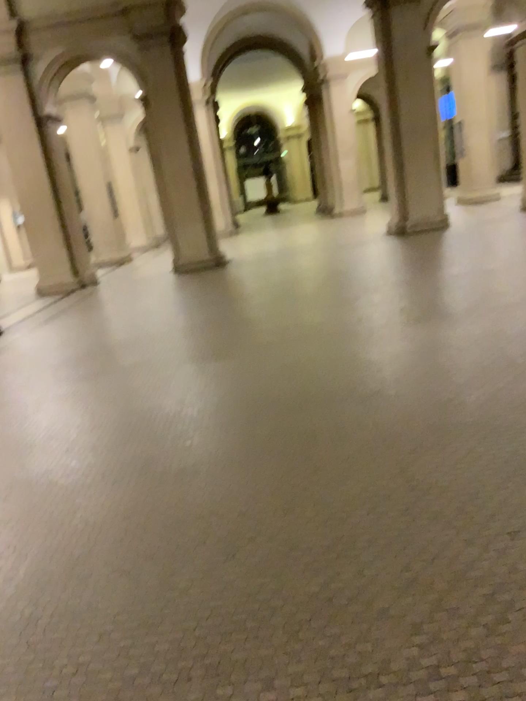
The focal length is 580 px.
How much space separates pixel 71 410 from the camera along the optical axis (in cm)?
424

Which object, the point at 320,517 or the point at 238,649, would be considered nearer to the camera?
the point at 238,649

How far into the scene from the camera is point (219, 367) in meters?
4.67

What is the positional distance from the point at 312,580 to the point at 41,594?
3.32 feet

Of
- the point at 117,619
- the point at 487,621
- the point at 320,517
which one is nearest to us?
the point at 487,621

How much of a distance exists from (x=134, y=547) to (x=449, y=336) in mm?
2977

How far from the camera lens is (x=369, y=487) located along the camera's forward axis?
249cm

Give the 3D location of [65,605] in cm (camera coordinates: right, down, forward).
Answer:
(-69, 93, 207)

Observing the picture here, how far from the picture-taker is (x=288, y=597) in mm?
1910

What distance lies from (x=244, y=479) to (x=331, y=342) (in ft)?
7.39

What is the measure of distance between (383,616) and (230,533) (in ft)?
2.47

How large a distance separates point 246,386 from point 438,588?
2421 millimetres

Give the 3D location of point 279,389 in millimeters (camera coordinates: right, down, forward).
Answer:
(119, 310, 3936)

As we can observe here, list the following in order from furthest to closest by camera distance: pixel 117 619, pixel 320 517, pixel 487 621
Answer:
pixel 320 517 > pixel 117 619 > pixel 487 621

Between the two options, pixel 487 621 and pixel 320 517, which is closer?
pixel 487 621

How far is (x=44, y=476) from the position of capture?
3.20 metres

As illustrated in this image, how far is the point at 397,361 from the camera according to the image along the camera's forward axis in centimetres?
409

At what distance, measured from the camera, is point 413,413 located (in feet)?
10.4

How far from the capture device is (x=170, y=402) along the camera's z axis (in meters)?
4.05

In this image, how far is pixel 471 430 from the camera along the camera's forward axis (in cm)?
287

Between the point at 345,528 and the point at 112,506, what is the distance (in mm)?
1130

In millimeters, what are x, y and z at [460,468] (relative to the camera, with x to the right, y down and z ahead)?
(858, 542, 2523)
